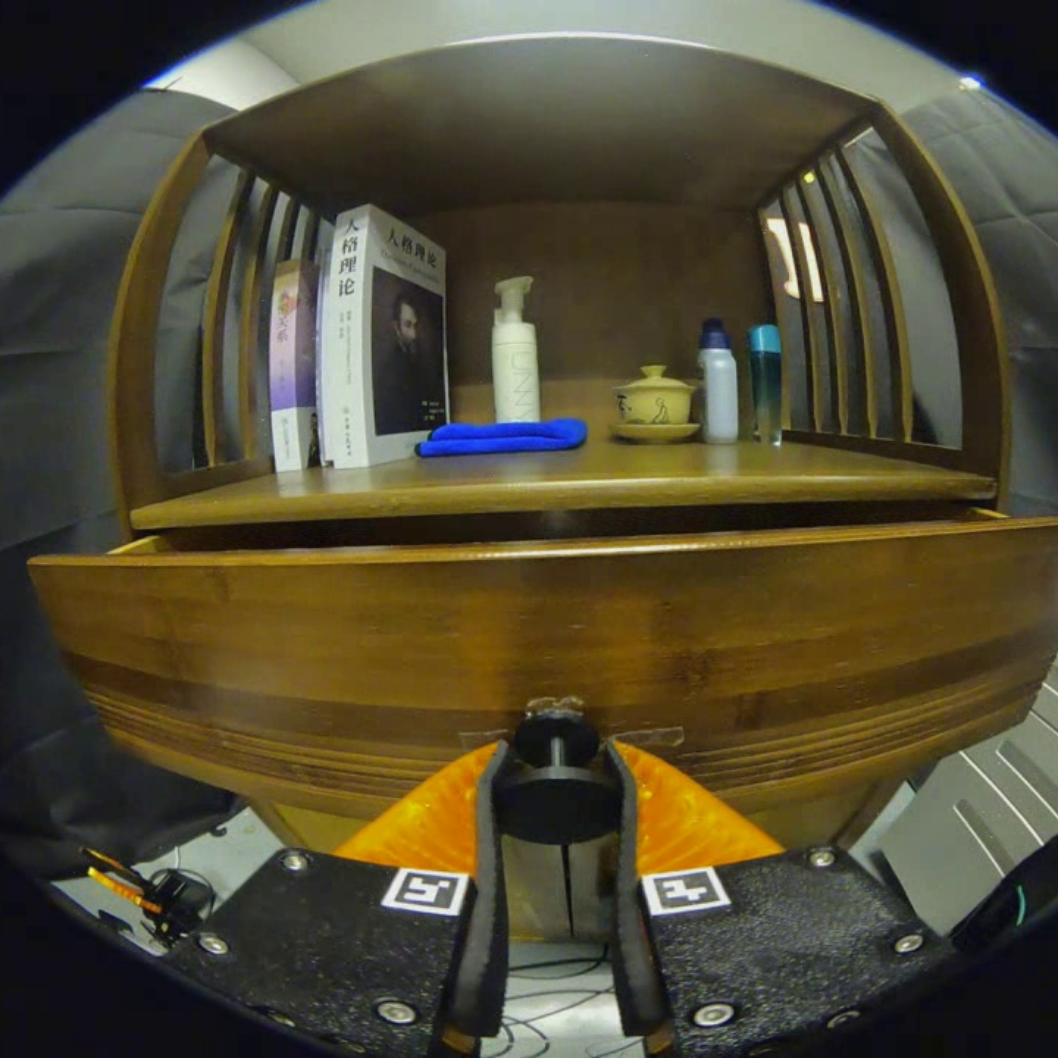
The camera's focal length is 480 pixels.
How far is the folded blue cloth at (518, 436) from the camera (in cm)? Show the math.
Actual size ≈ 14.1 cm
Edge pixels: (424, 441), (587, 433)
Apparent size = sqrt((587 - 424)^2 + (441 - 433)^2) = 163 px
Depth = focal length * actual size / apparent size = 480 * 14.1 / 163 = 41.5 cm
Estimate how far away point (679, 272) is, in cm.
47.5
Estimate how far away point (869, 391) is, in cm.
32.4
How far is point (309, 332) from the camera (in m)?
0.356
